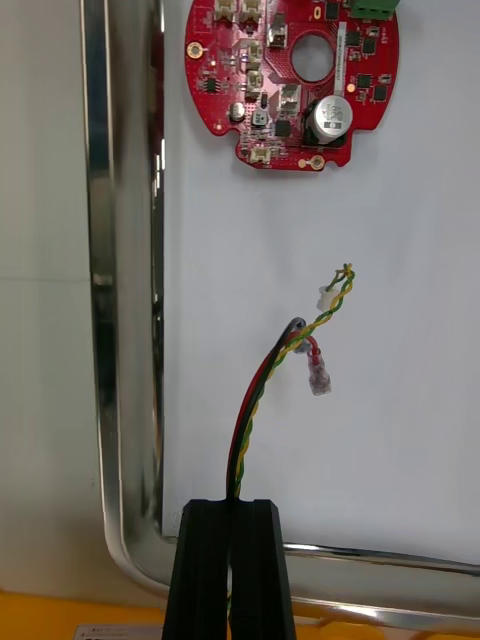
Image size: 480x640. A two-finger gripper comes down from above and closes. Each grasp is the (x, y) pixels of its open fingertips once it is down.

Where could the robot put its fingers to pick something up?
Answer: [[317, 171], [337, 79]]

